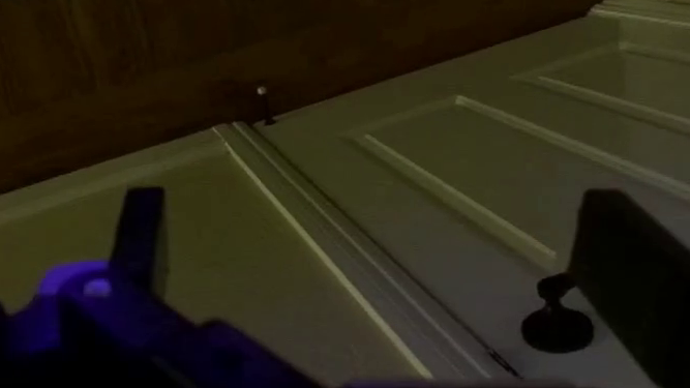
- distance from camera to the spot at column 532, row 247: 921 mm
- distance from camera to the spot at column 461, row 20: 1628 mm
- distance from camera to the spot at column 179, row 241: 1093 mm
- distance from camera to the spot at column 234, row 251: 1038 mm
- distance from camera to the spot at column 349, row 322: 849 mm
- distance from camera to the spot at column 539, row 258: 901 mm
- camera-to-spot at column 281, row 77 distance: 1517 mm
